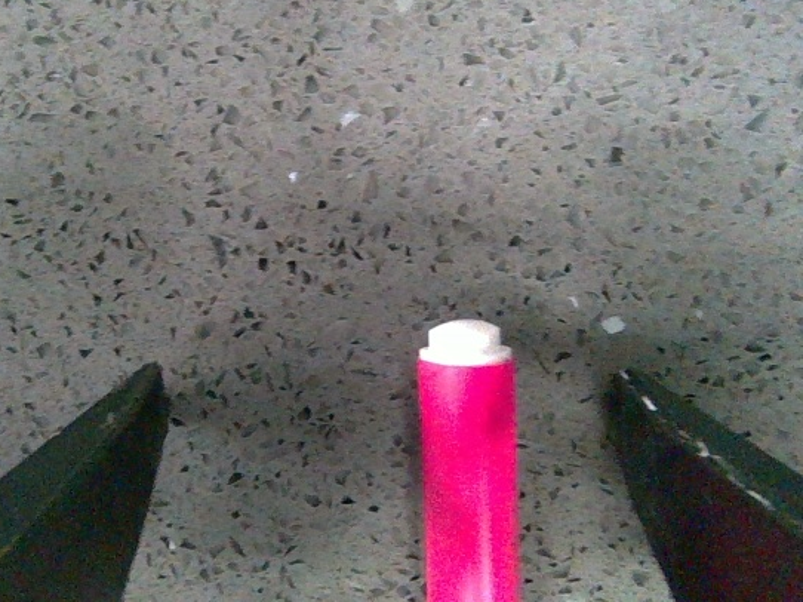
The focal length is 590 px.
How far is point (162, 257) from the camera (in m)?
0.107
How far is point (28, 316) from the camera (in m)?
0.108
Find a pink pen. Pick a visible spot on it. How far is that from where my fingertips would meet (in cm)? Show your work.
Where the fingertips would meet: at (375, 385), depth ≈ 10.0 cm
Pink pen: at (465, 368), depth ≈ 9.2 cm
Forward = object depth - fingertip depth = 9.2 - 10.0 = -0.8 cm
Right of the fingertips ≈ 1.3 cm
Down from the fingertips ≈ -0.5 cm
Total distance = √(forward² + right² + down²) = √((-0.8)² + 1.3² + (-0.5)²) = 1.6 cm
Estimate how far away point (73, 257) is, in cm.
10.8
